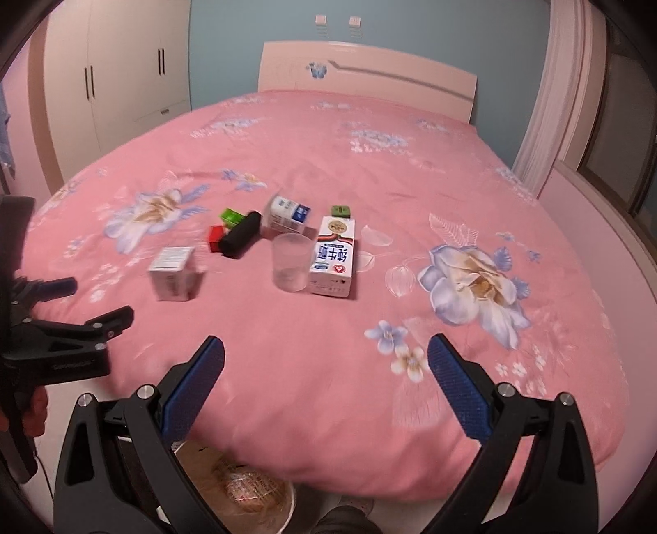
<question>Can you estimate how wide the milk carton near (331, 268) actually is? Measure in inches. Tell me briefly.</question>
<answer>Approximately 1.8 in.</answer>
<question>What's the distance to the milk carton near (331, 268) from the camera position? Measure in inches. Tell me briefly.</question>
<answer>It's about 11.3 in away.</answer>
